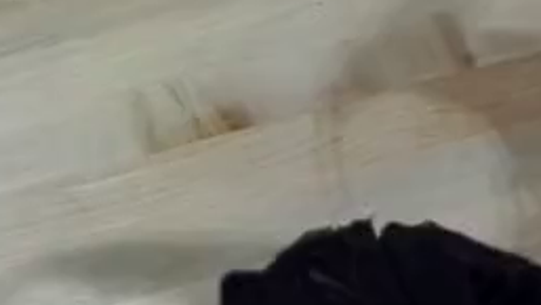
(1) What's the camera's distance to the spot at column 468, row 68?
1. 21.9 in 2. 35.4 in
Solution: 1.
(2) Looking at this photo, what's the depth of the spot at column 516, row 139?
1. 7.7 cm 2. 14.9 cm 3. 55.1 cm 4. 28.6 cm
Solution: 3.
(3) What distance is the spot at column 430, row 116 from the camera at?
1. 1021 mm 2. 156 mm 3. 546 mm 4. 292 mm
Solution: 3.
